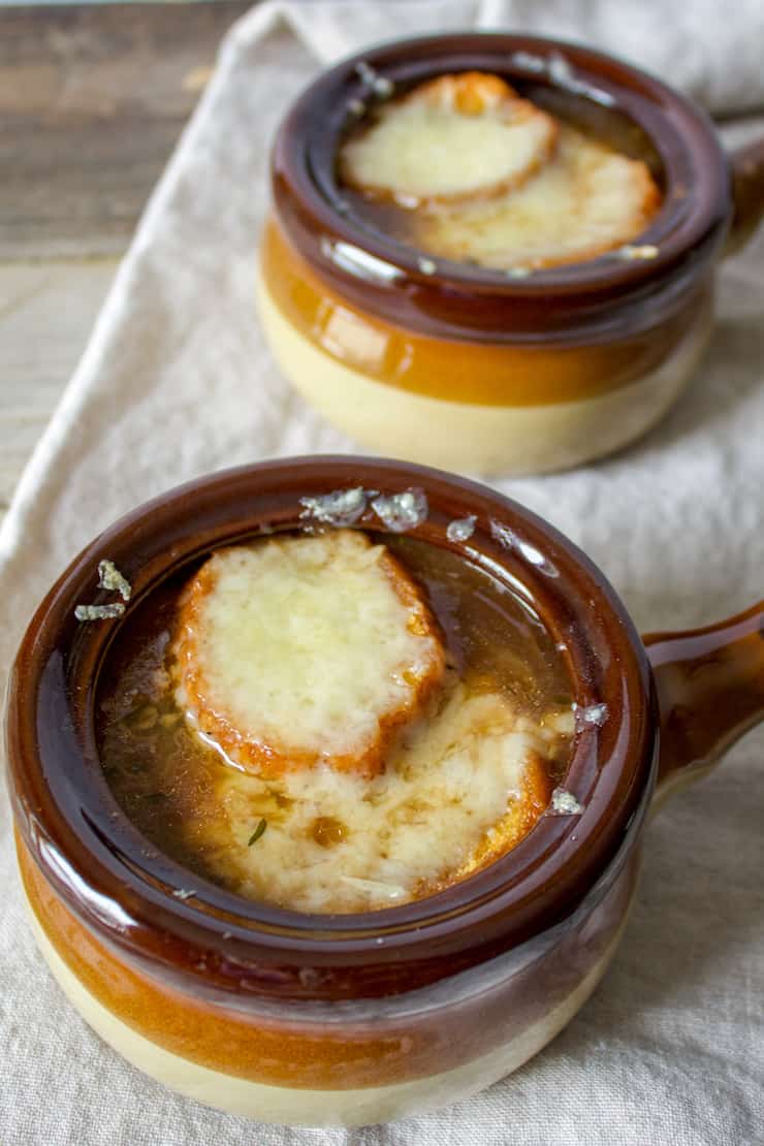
Depth comparison between the crock rim at (471, 284) and the toasted bread slice at (306, 654): which is farther? Reply in plain English. Answer: The crock rim is the farther one.
For my lab report, what is the width of the french onion soup at (335, 719)? Reply in plain English. Answer: Close to 3.6 inches.
Teleop here, how wide is the toasted bread slice at (306, 654) so I can set the jaws? Reply in plain English. Answer: Roughly 2.1 inches.
Give me a length estimate for the crock rim at (471, 284). Reply in plain English. Answer: Roughly 4.6 inches at its longest.
What's the 3D distance the french onion soup at (335, 719) to the crock rim at (471, 284)? Reply in plain English. Answer: Around 5.5 inches.
